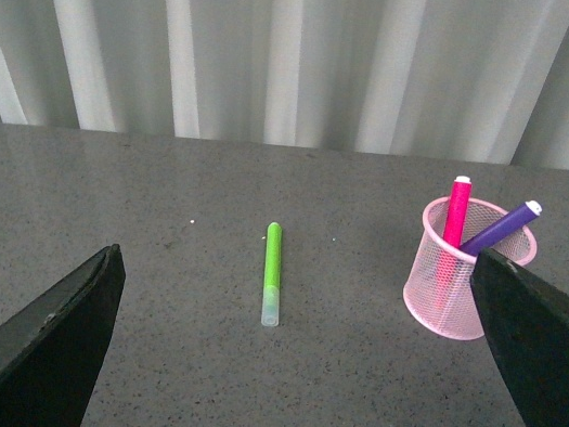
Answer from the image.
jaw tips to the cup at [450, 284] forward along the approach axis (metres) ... 0.187
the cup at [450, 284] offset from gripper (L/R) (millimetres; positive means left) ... -155
